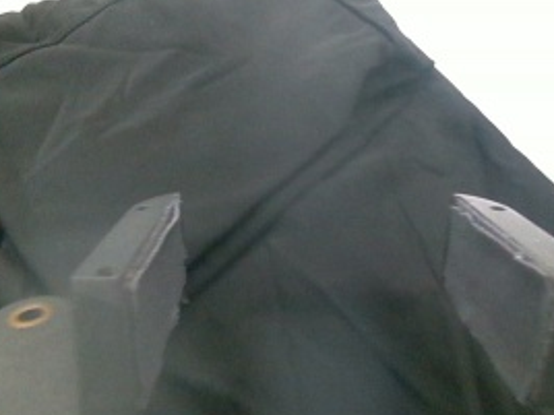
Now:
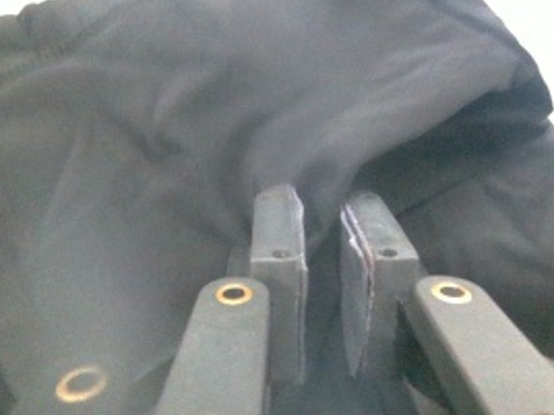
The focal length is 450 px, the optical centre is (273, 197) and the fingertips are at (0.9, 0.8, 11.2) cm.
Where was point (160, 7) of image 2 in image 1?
[130, 6]
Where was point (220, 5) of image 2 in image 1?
[176, 5]
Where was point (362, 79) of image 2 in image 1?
[280, 60]
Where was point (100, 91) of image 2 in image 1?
[83, 68]
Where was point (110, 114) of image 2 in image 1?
[90, 84]
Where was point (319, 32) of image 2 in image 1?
[248, 25]
